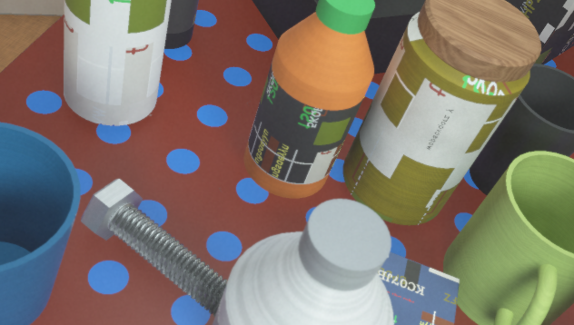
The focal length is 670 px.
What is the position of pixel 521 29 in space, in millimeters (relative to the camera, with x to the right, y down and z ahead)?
(133, -75, 373)

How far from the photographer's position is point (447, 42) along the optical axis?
35.0 cm

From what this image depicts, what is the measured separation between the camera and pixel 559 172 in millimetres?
412

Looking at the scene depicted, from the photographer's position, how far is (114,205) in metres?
0.371

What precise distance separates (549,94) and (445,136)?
0.469ft

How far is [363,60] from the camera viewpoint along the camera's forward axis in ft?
1.243

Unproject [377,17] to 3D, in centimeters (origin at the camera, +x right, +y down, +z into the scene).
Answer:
(6.8, -10.9, 50.1)

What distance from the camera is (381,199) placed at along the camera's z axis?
1.420ft

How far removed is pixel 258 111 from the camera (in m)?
0.424

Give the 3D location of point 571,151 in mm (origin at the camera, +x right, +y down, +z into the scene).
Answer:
(192, -8, 443)

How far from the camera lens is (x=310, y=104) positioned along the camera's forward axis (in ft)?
1.255

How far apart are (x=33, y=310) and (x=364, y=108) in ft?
0.951

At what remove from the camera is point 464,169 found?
0.415 m

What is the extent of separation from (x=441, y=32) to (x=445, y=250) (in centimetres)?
16.2

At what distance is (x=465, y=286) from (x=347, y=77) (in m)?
0.151

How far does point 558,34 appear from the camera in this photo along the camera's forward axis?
1.930ft
